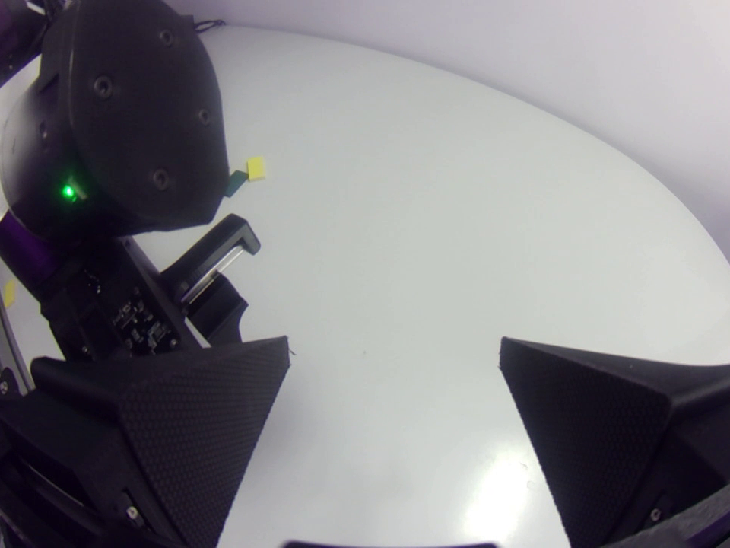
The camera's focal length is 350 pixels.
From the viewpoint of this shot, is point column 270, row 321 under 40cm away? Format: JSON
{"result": true}

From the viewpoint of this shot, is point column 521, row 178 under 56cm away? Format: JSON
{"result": true}

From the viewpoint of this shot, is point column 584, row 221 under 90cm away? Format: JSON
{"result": true}

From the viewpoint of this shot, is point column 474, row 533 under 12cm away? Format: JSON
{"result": false}

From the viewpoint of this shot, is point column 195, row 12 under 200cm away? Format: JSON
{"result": true}

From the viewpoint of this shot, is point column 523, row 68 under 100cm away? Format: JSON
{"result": true}

